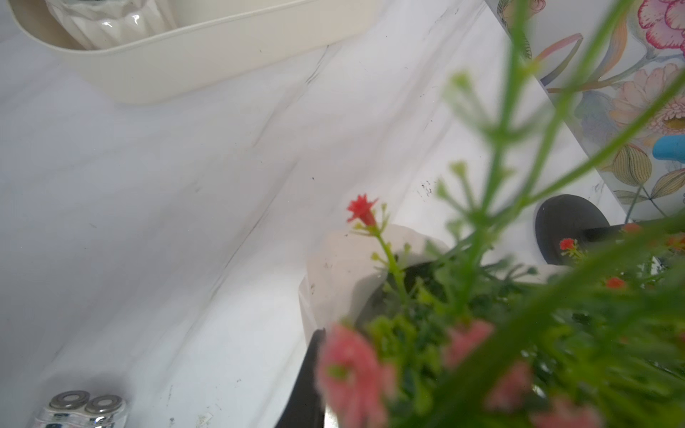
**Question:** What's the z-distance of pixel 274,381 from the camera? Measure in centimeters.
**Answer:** 22.0cm

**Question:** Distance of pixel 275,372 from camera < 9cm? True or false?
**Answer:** False

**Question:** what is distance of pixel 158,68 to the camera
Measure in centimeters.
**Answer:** 21.8cm

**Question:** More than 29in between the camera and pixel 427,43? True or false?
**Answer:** False

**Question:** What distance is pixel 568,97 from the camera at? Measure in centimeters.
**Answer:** 41.7cm

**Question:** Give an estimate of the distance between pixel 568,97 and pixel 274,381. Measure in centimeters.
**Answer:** 60.0cm

